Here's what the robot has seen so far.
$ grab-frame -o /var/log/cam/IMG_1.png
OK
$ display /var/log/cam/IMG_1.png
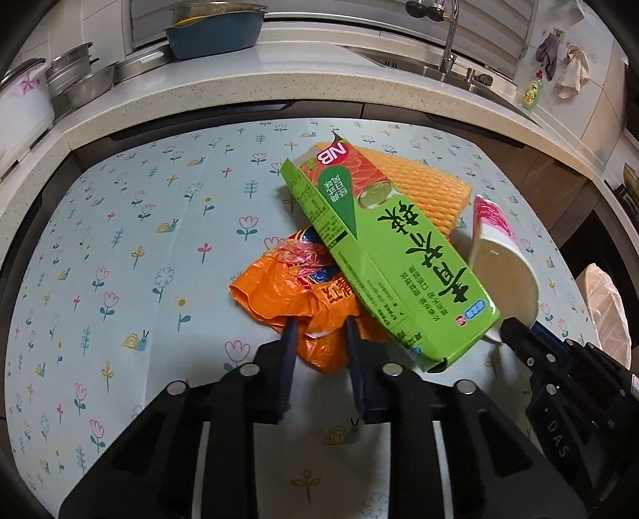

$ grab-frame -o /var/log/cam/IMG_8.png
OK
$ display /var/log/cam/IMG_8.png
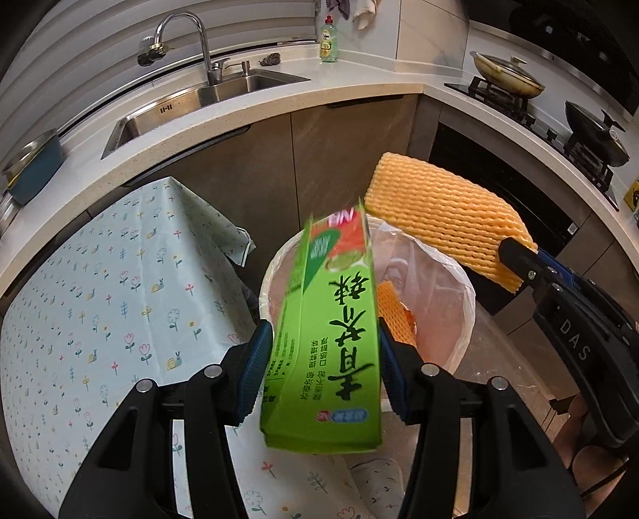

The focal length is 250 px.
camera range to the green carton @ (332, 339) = 3.9 inches
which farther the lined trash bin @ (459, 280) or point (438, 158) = point (438, 158)
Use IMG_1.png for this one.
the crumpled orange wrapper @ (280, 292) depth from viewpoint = 5.2 inches
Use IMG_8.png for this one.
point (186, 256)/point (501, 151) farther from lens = point (501, 151)
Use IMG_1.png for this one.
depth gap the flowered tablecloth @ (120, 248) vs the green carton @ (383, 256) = 1.4 inches
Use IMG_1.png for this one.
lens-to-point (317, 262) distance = 5.7 inches
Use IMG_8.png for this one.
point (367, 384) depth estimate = 3.1 inches
